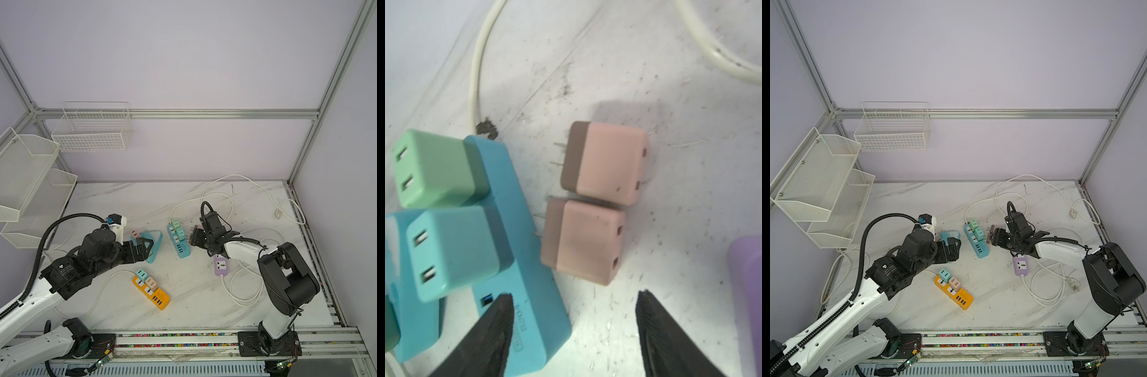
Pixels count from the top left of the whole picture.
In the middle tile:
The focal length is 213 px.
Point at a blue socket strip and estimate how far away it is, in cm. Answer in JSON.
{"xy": [527, 276], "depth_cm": 13.9}
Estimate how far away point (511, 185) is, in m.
0.17
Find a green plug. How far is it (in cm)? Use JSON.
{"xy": [431, 169], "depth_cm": 12.0}
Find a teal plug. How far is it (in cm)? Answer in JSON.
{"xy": [450, 252], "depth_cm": 10.6}
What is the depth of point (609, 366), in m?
0.14
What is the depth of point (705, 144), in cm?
11.9
